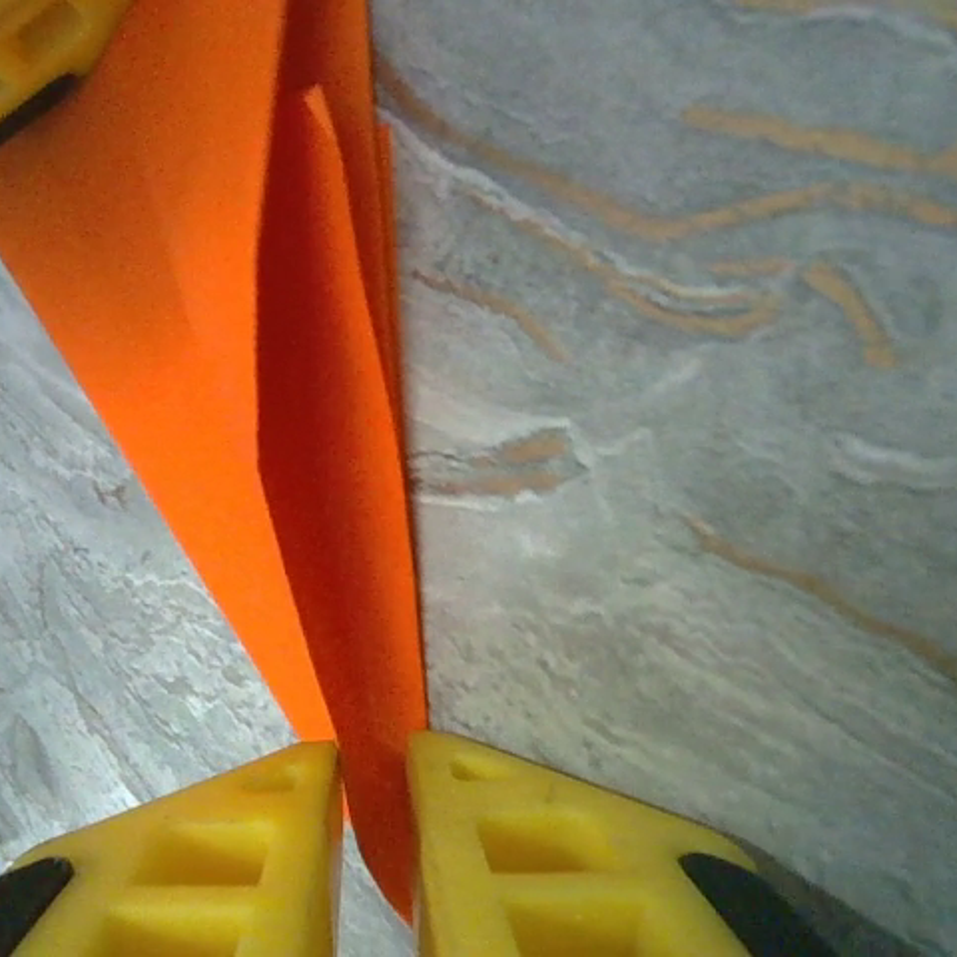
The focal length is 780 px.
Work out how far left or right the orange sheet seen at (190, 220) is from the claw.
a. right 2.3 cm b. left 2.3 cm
b.
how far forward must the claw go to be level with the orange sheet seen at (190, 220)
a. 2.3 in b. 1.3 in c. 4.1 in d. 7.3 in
b.
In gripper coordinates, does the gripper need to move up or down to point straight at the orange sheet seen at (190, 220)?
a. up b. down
a.
